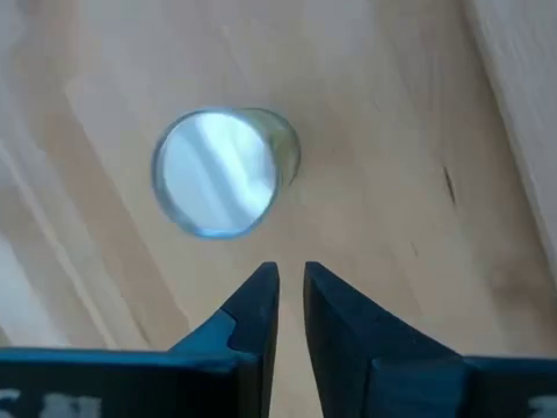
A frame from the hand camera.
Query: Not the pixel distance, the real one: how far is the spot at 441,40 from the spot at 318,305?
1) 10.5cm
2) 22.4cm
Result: 2) 22.4cm
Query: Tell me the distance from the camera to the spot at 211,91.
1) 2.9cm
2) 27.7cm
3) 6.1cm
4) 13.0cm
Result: 2) 27.7cm
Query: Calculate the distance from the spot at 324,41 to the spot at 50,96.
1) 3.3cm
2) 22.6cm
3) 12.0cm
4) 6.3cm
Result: 2) 22.6cm
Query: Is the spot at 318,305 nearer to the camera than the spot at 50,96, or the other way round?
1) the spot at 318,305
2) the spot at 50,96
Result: 1) the spot at 318,305
